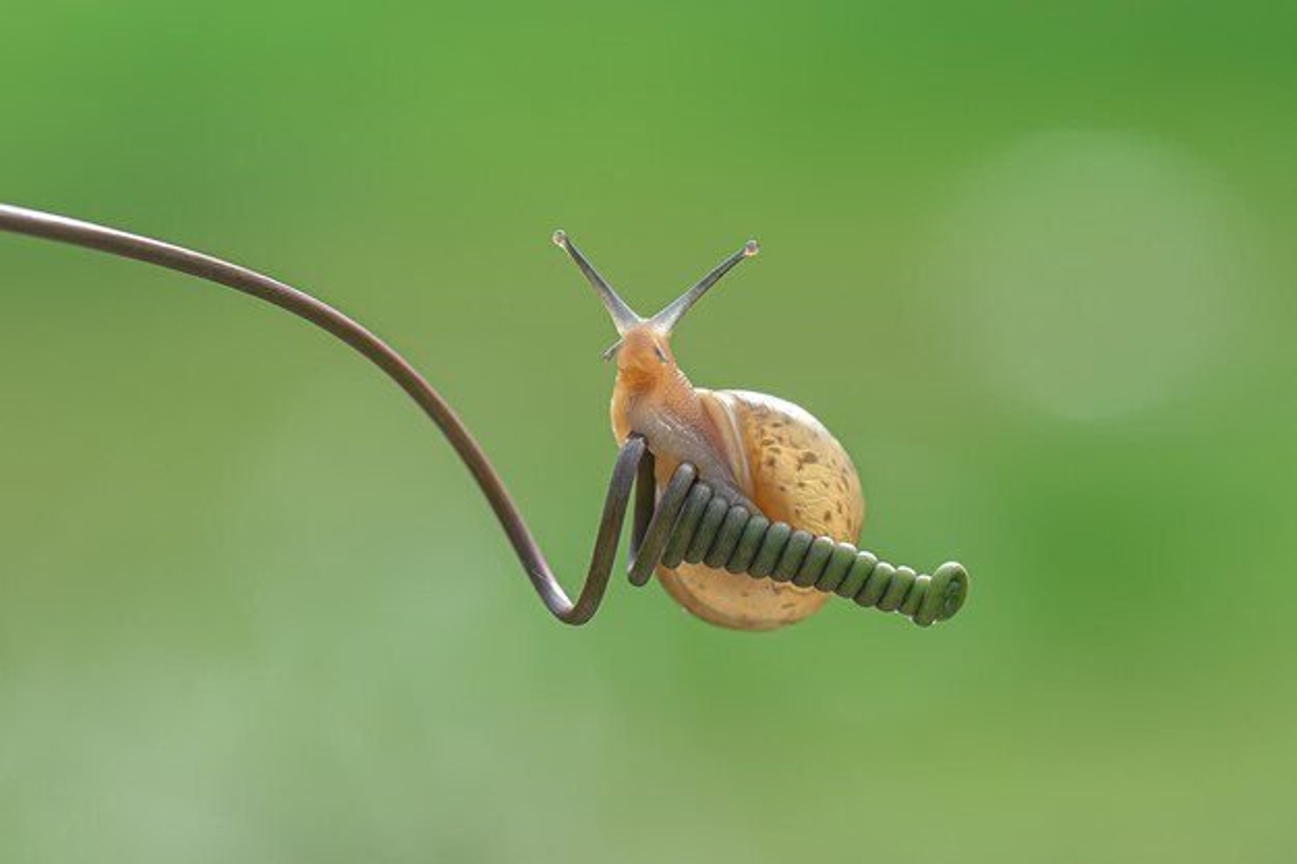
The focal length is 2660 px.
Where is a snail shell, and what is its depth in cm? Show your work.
Position in the image: (782, 494)
Edge pixels: (742, 628), (794, 405)
Span in pixels = √((794 − 742)² + (628 − 405)²) = 229 px
Actual span ≈ 1.5 cm
Distance from the camera = focal length × actual span / span in pixels = 2660 × 1.5 / 229 = 17.4 cm
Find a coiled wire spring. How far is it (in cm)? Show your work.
Position in the image: (775, 550)
Edge pixels: (610, 492), (962, 603)
Span in pixels = √((962 − 610)² + (603 − 492)²) = 369 px
Actual span ≈ 2.3 cm
Distance from the camera = focal length × actual span / span in pixels = 2660 × 2.3 / 369 = 16.6 cm
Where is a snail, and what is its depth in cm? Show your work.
Position in the image: (728, 454)
Edge pixels: (566, 235), (815, 608)
Span in pixels = √((815 − 566)² + (608 − 235)²) = 448 px
Actual span ≈ 3.0 cm
Distance from the camera = focal length × actual span / span in pixels = 2660 × 3.0 / 448 = 17.8 cm
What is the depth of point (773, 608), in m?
0.178
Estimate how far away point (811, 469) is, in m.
0.177
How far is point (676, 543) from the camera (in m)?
0.165
